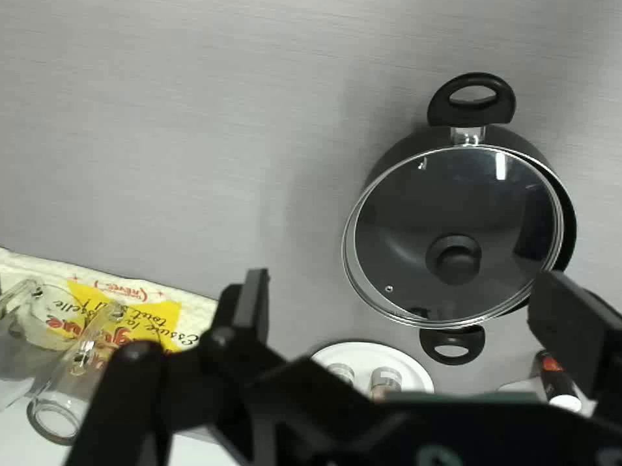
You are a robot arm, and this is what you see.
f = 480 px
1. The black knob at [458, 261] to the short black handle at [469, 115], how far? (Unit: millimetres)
152 millimetres
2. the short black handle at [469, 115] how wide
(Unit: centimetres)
5.3 centimetres
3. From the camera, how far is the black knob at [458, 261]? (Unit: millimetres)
512 millimetres
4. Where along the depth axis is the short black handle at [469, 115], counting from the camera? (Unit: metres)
0.472 metres
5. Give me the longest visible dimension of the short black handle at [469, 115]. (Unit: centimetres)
8.0 centimetres
